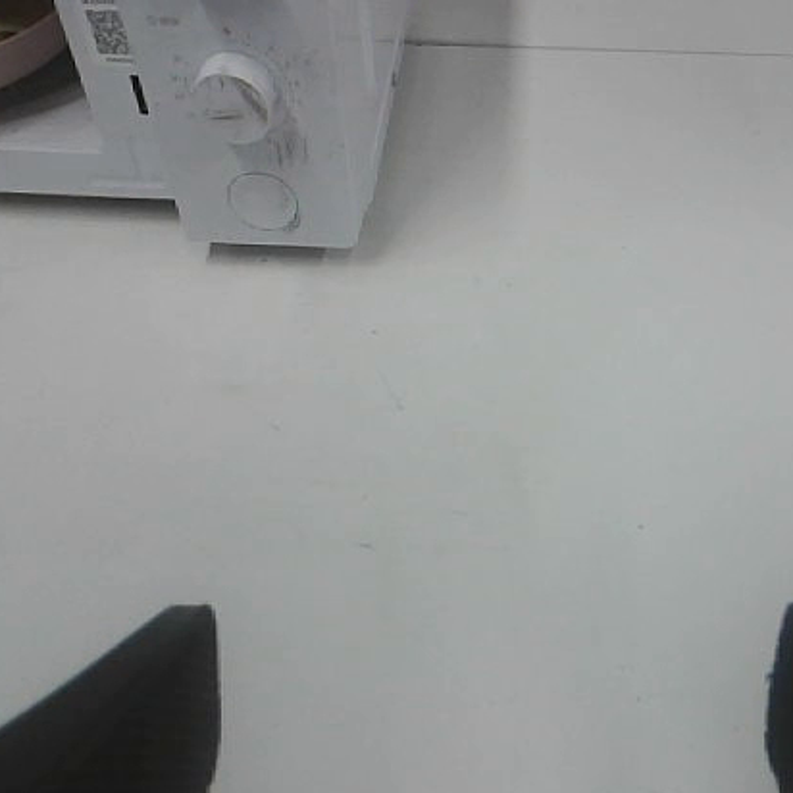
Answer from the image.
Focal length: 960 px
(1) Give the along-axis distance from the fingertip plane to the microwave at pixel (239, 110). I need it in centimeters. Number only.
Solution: 36.1
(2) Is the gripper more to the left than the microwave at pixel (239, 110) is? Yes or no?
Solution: no
